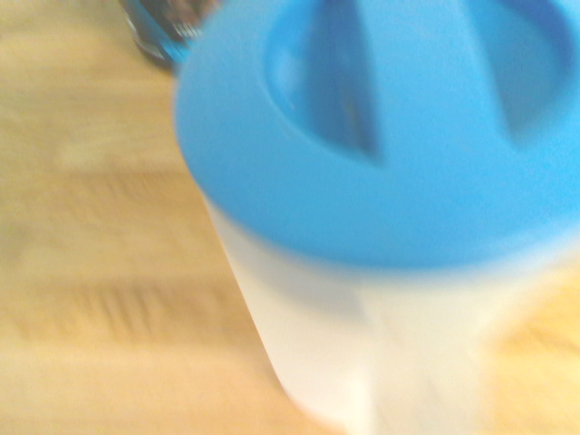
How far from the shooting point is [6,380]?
0.358 meters

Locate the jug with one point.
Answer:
(362, 318)

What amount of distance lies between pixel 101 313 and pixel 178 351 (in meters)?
0.062

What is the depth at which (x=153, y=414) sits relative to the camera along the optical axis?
34.2 cm

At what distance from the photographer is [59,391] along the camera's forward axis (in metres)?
0.353

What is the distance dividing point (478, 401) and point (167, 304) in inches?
8.31

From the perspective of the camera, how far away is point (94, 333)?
1.217 feet

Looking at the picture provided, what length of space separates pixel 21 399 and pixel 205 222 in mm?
166

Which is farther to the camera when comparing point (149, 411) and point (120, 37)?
point (120, 37)

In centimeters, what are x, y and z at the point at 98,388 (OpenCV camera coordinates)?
(-12.2, 10.8, 35.3)

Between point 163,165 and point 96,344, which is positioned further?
point 163,165

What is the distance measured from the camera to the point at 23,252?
16.00 inches

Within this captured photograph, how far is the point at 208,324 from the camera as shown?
37.1 cm

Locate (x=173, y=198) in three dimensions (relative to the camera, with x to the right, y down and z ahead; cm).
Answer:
(-9.0, -1.7, 42.5)

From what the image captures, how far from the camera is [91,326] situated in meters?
0.374

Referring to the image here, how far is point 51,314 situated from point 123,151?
143 mm

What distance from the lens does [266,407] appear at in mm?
342

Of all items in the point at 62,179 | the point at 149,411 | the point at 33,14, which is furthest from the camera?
the point at 33,14
